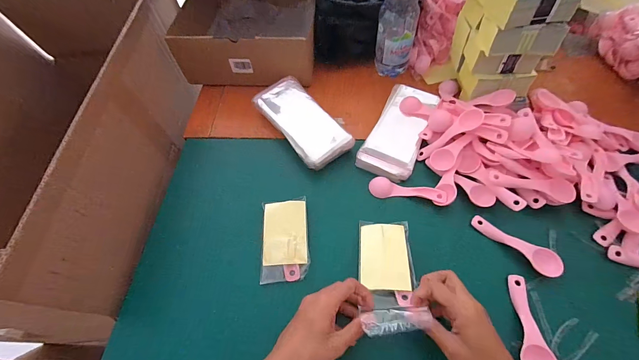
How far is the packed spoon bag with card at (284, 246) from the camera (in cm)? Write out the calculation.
Opposite edges: (280, 201), (285, 281)
True size across the view ≈ 11.2 cm
Size in pixels = √((285 − 280)² + (281 − 201)²) = 80 px
Focal length ≈ 290 px
Depth = focal length × true size / size in pixels = 290 × 11.2 / 80 = 40.6 cm
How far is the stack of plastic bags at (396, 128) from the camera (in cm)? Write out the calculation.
Opposite edges: (413, 87), (379, 175)
True size across the view ≈ 16.2 cm
Size in pixels = √((413 − 379)² + (175 − 87)²) = 94 px
Depth = focal length × true size / size in pixels = 290 × 16.2 / 94 = 50.0 cm
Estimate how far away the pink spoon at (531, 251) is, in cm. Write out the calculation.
Opposite edges: (470, 224), (564, 270)
True size across the view ≈ 14.1 cm
Size in pixels = √((564 − 470)² + (270 − 224)²) = 105 px
Depth = focal length × true size / size in pixels = 290 × 14.1 / 105 = 38.9 cm
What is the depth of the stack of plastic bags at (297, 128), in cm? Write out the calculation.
Opposite edges: (272, 84), (336, 158)
True size across the view ≈ 16.8 cm
Size in pixels = √((336 − 272)² + (158 − 84)²) = 98 px
Depth = focal length × true size / size in pixels = 290 × 16.8 / 98 = 49.7 cm
